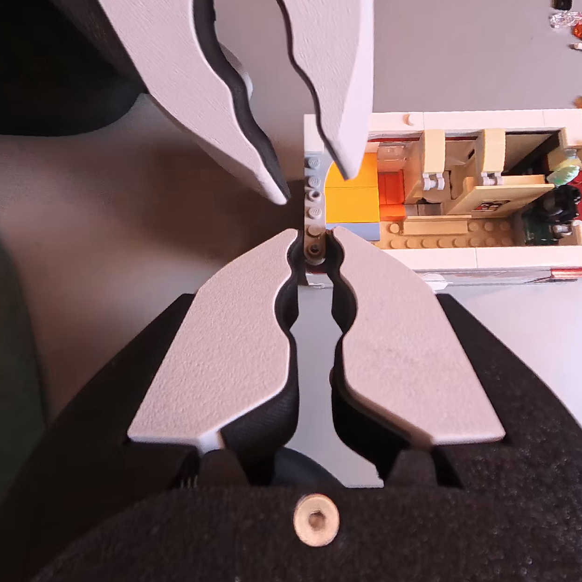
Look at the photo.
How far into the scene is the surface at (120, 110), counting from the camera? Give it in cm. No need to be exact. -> roughly 22 cm
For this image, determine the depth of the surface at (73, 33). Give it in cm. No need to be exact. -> roughly 21 cm
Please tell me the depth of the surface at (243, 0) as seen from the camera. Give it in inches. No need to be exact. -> roughly 9 in
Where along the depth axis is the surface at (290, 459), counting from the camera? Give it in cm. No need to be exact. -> roughly 19 cm
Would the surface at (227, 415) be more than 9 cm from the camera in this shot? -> no
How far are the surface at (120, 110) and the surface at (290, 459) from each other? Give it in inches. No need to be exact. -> roughly 8 in
